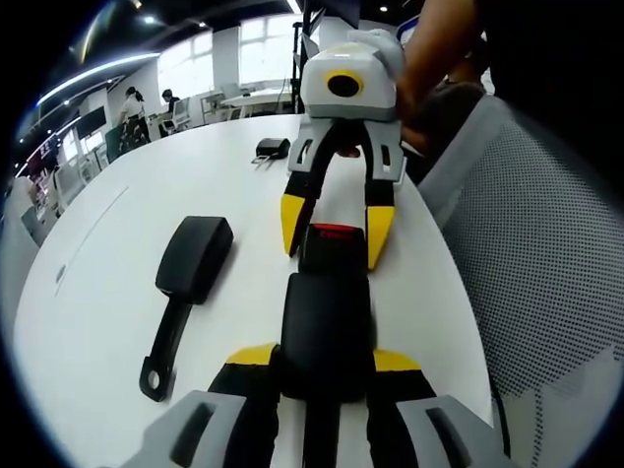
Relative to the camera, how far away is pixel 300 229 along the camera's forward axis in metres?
0.170

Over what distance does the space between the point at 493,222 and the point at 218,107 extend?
450.3 centimetres

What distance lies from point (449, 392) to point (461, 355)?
0.099 ft

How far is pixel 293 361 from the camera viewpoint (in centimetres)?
8.6

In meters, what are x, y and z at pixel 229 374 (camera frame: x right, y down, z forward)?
(-0.036, 0.058, 0.068)

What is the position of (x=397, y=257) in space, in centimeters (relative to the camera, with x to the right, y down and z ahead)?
(7.4, 2.0, 16.9)

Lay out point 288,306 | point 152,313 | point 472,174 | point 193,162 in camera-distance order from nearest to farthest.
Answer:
point 288,306 < point 152,313 < point 472,174 < point 193,162

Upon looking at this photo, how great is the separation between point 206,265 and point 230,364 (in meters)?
0.085

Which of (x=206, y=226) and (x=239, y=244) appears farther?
(x=239, y=244)

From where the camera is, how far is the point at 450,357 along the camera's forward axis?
103 mm

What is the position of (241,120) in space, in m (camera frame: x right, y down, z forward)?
(-0.237, -0.383, 0.599)

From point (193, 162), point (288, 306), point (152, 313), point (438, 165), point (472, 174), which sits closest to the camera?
point (288, 306)

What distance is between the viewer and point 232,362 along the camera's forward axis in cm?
7.7

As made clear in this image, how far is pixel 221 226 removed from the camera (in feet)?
0.529

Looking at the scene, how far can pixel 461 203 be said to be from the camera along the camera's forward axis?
0.657ft

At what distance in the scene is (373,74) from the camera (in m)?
0.113

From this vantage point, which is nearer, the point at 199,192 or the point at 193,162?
the point at 199,192

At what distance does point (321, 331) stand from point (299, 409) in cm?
5.3

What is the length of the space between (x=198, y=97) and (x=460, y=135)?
4.631m

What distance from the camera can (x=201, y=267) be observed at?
0.445 feet

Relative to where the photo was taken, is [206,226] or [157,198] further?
[157,198]

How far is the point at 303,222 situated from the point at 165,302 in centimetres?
13.8

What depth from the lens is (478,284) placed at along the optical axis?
15.1 cm
